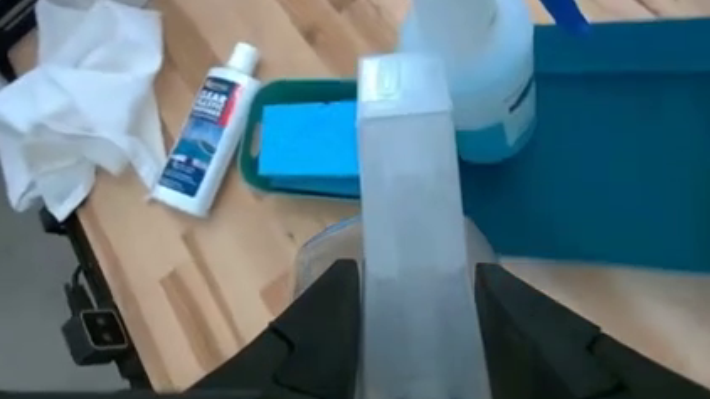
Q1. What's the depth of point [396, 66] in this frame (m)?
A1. Around 0.113 m

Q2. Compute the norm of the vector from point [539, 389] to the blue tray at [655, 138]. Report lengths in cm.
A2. Around 43.5 cm

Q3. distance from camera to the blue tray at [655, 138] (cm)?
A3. Around 43.8 cm

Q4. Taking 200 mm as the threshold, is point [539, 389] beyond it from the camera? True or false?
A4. False

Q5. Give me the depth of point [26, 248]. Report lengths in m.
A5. Around 1.739 m

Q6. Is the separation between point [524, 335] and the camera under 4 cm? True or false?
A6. False

